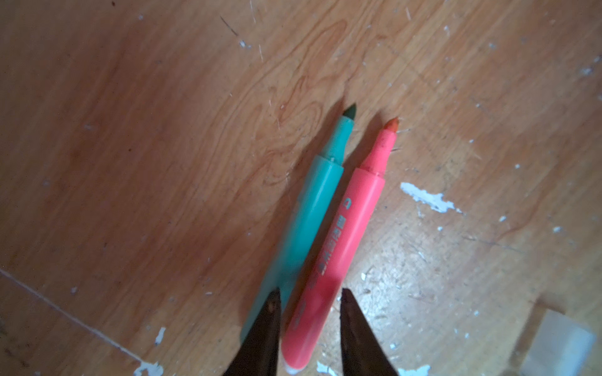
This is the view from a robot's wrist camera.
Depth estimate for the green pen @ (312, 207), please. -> ~98 millimetres
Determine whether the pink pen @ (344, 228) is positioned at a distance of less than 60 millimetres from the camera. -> No
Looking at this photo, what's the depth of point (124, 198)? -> ~111 millimetres
